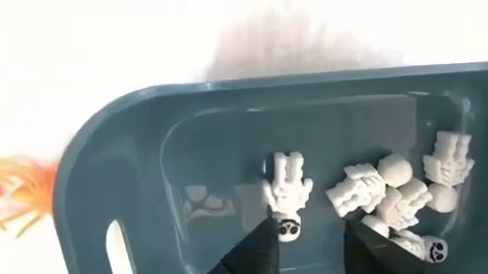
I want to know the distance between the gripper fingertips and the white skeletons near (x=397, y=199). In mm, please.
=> 46 millimeters
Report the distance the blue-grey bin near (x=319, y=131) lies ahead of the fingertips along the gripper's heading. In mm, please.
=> 35 millimeters
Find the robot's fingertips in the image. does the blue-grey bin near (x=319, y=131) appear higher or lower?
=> higher
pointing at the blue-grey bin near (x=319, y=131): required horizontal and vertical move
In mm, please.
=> 3 millimeters right and 27 millimeters up
